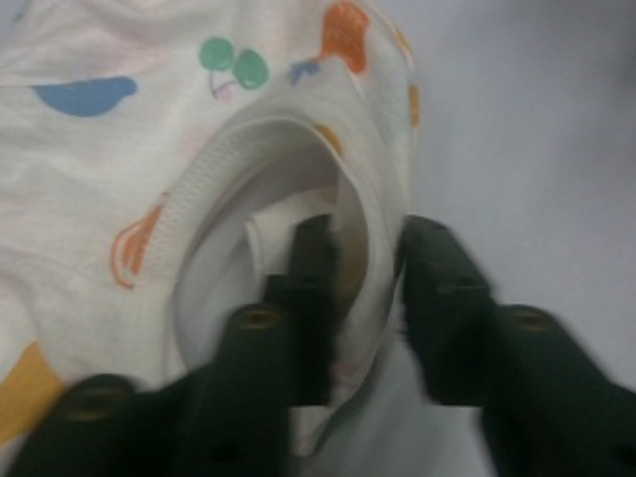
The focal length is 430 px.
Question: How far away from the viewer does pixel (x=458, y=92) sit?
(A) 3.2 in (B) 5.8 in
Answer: B

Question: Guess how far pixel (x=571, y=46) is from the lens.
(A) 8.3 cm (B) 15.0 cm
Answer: B

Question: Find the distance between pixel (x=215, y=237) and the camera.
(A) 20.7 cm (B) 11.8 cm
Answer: B

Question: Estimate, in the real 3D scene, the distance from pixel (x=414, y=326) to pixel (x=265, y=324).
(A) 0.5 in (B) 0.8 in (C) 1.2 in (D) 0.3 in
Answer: C

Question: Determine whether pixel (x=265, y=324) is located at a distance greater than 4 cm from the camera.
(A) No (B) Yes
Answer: B

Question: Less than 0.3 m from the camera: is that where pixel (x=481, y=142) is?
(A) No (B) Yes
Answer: B

